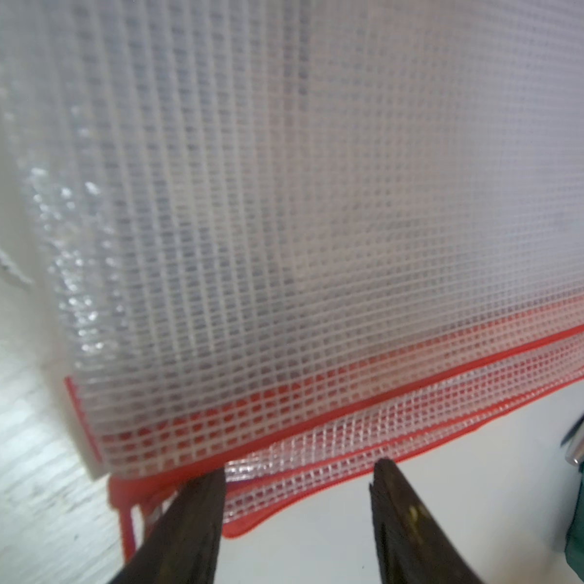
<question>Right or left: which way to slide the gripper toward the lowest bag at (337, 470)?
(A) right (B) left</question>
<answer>(A) right</answer>
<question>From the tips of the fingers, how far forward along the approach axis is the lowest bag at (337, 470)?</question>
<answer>0.5 inches</answer>
